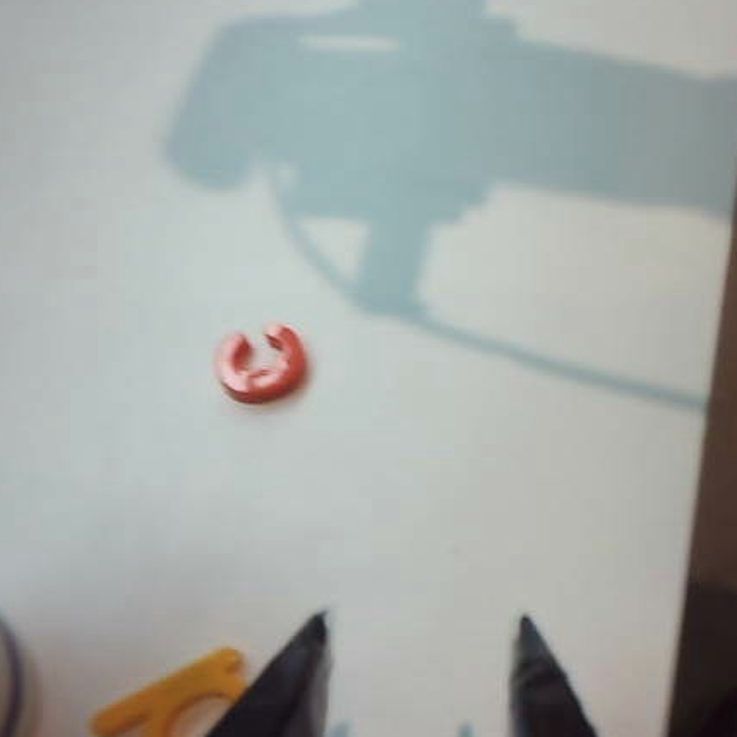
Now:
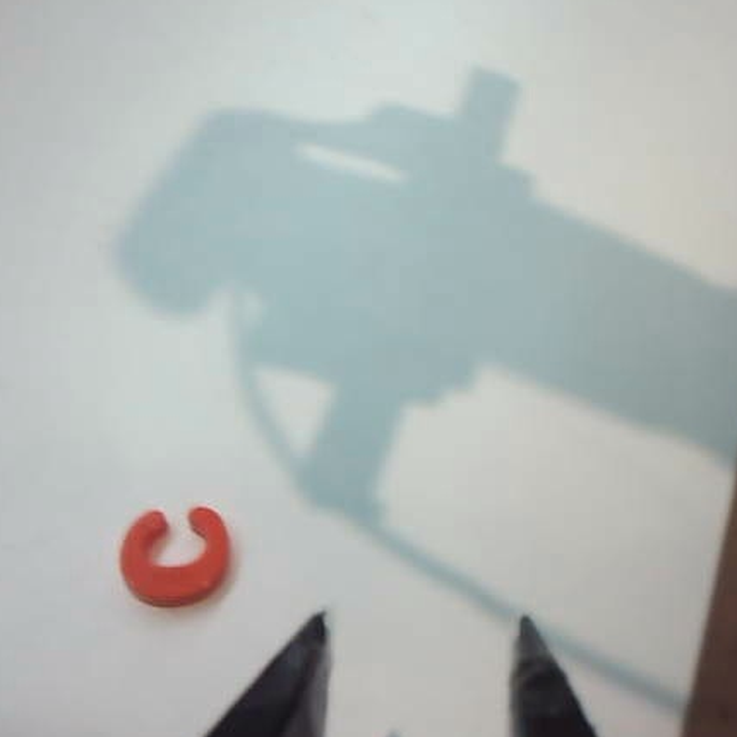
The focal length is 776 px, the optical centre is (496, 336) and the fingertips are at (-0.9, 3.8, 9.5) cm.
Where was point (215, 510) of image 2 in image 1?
[288, 327]
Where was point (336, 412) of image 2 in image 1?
[373, 243]
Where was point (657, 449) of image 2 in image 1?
[659, 221]
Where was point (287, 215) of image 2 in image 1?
[301, 96]
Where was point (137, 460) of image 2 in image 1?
[215, 300]
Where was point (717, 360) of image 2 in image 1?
[705, 139]
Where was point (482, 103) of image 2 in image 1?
out of view
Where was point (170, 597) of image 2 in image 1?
[261, 396]
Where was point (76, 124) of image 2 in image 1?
[107, 56]
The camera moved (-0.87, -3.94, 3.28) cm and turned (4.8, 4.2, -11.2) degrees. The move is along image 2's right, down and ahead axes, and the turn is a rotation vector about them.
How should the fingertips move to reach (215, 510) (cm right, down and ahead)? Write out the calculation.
Match in image 1: (288, 327)
Lens distortion: small
With the camera's turn undone = (288, 327) rotated by (-4.8, -4.2, 11.2) degrees = (225, 345)
Disparity in y = 345 - 510 = -165 px
Pixels from centre = 345 - 336 = 9 px
Depth = (focal length * move down - pixels from centre * move ahead) / disparity = (776 * (-3.94) - 9 * 3.28) / (-165) = (-3057.44 - 29.52) / (-165) = -3086.96 / (-165) = 18.7 cm
Right of the camera = (x - centre x) * depth / focal length = (215 - 496) * 18.7 / 776 = -6.8 cm
Down from the camera = (y - centre y) * depth / focal length = (510 - 336) * 18.7 / 776 = 4.2 cm
From the fingertips = (right, down, depth) - fingertips = (-6.8, 4.2, 18.7) - (-0.9, 3.8, 9.5) = (-5.9, 0.4, 9.2) cm
Between the fingers? no
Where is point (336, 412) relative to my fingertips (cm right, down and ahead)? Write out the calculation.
Match in image 1: (373, 243)
Lens distortion: small
With the camera's turn undone = (373, 243) rotated by (-4.8, -4.2, 11.2) degrees = (330, 279)
Disparity in y = 279 - 412 = -133 px
Pixels from centre = 279 - 336 = -57 px
Depth = (focal length * move down - pixels from centre * move ahead) / disparity = (776 * (-3.94) - (-57) * 3.28) / (-133) = (-3057.44 - (-186.96)) / (-133) = -2870.48 / (-133) = 21.6 cm
Right of the camera = (x - centre x) * depth / focal length = (336 - 496) * 21.6 / 776 = -4.5 cm
Down from the camera = (y - centre y) * depth / focal length = (412 - 336) * 21.6 / 776 = 2.1 cm
From the fingertips = (right, down, depth) - fingertips = (-4.5, 2.1, 21.6) - (-0.9, 3.8, 9.5) = (-3.6, -1.7, 12.1) cm
Between the fingers? no
